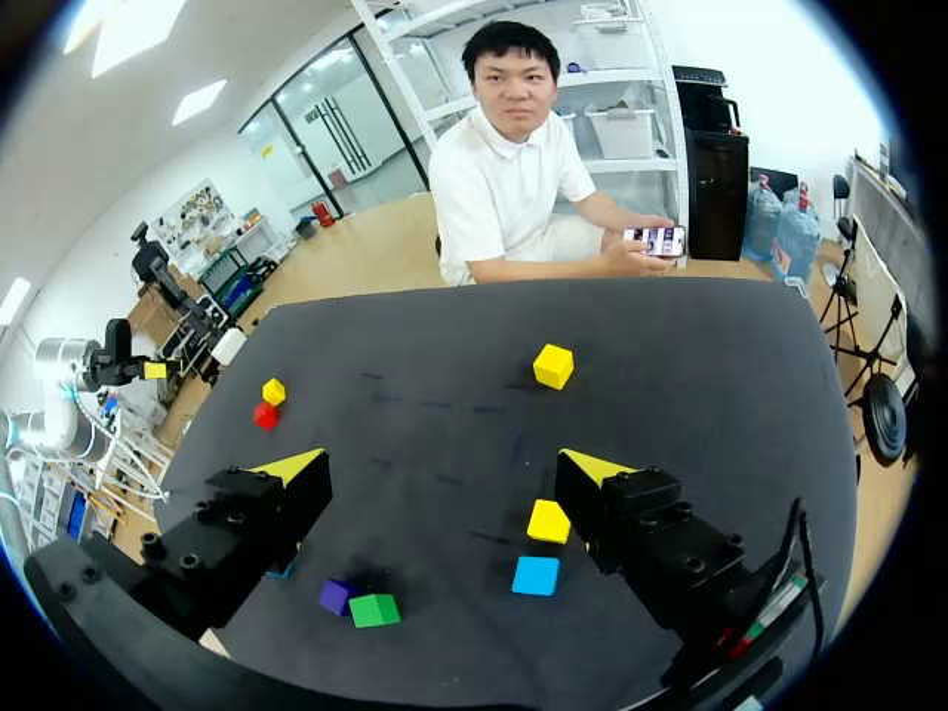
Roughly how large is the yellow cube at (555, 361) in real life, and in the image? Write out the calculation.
True span ≈ 4.1 cm
Opposite edges: (544, 384), (562, 348)
Apparent span = √((562 - 544)² + (384 - 348)²) = 40 px
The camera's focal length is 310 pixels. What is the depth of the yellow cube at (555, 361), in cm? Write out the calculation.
Depth = focal length × true span / apparent span = 310 × 4.1 / 40 = 31.8 cm
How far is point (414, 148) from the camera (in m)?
3.100
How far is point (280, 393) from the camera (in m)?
0.474
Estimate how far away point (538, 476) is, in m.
0.255
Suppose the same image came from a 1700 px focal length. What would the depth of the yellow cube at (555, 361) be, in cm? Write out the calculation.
Depth = focal length × true span / apparent span = 1700 × 4.1 / 40 = 174.2 cm
